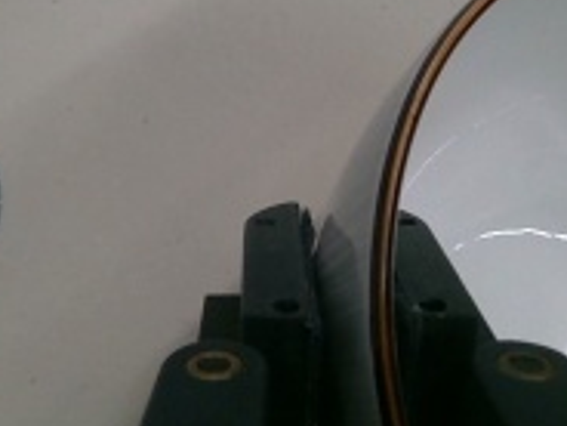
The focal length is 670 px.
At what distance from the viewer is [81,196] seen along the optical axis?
4.81 inches

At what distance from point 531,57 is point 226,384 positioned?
0.215ft

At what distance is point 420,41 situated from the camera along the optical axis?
160 millimetres

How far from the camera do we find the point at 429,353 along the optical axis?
0.235ft

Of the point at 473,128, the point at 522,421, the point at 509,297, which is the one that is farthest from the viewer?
the point at 509,297

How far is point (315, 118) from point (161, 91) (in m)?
0.033

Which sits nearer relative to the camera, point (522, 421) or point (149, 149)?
point (522, 421)

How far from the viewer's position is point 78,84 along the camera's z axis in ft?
0.420

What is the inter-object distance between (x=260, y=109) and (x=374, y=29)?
0.037m

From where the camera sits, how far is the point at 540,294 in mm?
136

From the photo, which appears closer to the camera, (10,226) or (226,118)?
(10,226)

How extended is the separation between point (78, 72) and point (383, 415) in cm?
9.3

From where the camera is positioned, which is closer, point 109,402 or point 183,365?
point 183,365

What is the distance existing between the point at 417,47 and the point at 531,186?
0.051 metres

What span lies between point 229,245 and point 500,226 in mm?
52

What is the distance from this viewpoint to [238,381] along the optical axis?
2.67 inches

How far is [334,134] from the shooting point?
0.144 meters

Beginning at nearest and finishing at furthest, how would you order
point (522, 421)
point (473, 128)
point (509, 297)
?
point (522, 421) → point (473, 128) → point (509, 297)

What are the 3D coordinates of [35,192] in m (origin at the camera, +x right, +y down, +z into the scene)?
(-0.045, -0.004, 0.119)

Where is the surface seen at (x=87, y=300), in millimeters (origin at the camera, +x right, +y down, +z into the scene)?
(-35, 16, 118)

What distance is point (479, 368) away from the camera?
0.227 ft

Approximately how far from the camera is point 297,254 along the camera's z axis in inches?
3.45

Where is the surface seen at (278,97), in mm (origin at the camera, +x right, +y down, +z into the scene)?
(-1, -25, 142)
